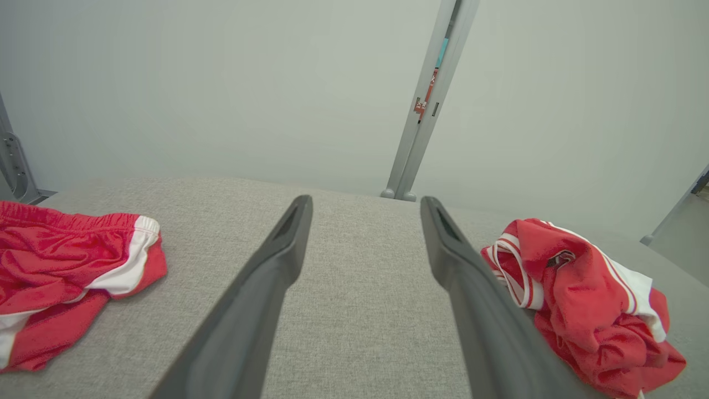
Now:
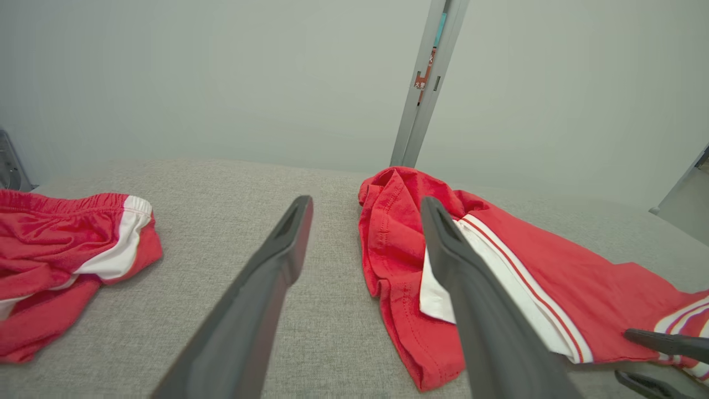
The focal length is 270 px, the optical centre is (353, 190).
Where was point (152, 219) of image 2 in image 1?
[159, 238]
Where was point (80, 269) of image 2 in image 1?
[91, 284]
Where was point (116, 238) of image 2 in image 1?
[126, 256]
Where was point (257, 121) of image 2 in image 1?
[262, 137]
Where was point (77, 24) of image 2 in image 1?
[95, 39]
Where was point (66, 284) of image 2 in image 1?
[78, 297]
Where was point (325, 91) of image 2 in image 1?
[328, 112]
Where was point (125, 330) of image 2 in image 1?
[130, 343]
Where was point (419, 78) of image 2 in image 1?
[418, 104]
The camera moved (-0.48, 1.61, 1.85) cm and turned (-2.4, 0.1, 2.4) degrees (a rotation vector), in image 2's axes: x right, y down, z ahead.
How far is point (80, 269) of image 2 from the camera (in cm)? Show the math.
Match in image 1: (91, 284)
Lens distortion: too large to triangulate
Depth ≈ 17.9 cm
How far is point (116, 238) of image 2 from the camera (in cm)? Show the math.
Match in image 1: (126, 256)
Lens distortion: too large to triangulate
Depth ≈ 19.6 cm
